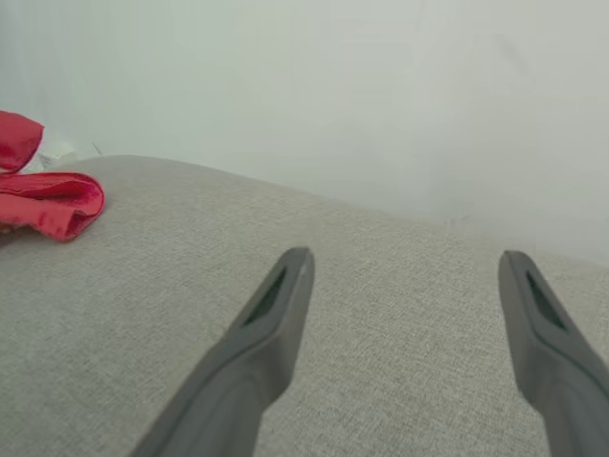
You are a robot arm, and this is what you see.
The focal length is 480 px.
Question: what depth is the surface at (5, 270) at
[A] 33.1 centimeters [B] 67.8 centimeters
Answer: [A]

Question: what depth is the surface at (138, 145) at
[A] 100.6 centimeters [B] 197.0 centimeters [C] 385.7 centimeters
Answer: [A]

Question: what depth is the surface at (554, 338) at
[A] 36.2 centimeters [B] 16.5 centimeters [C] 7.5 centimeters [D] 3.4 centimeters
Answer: [C]

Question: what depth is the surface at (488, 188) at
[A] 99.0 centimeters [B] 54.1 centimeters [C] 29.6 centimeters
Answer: [B]

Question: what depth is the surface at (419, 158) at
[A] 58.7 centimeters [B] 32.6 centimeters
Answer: [A]

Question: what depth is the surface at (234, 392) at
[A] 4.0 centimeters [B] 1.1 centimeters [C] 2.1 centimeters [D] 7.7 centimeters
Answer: [D]

